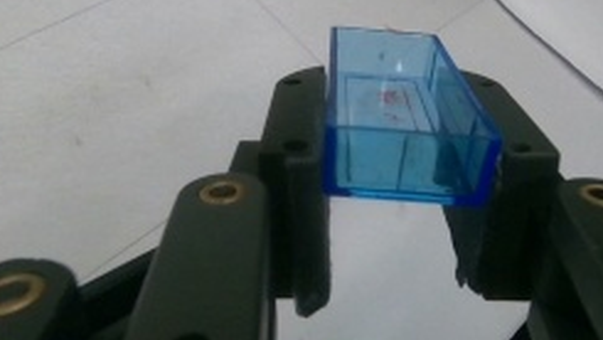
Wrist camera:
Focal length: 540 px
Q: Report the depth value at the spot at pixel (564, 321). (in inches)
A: Somewhere near 3.1 in.
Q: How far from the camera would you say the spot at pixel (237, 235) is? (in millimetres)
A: Looks like 73 mm.
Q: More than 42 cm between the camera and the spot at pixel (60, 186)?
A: no
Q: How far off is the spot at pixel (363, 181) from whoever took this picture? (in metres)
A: 0.092 m from the camera.
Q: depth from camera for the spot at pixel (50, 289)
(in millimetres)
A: That's 64 mm.
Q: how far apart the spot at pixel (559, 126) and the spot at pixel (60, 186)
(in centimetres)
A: ~19.7 cm
